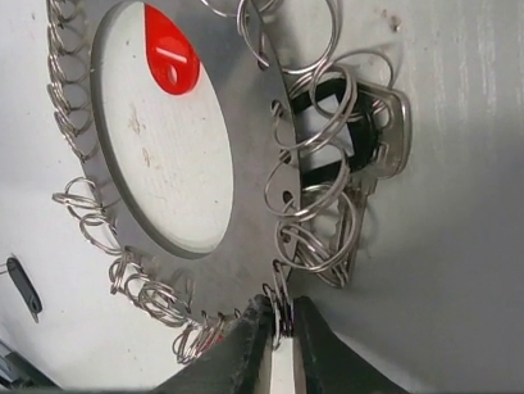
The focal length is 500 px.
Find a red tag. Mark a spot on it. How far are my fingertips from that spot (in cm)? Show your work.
Where the fingertips would meet: pixel (282, 309), depth ≈ 14.9 cm
Red tag: pixel (173, 60), depth ≈ 15.0 cm
Ahead = object depth - fingertip depth = 15.0 - 14.9 = 0.1 cm
Right of the fingertips ≈ -3.3 cm
Down from the fingertips ≈ -7.5 cm
Distance = √(ahead² + right² + down²) = √(0.1² + (-3.3)² + (-7.5)²) = 8.2 cm
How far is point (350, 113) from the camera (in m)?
0.11
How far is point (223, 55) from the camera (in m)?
0.13
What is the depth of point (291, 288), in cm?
15.0
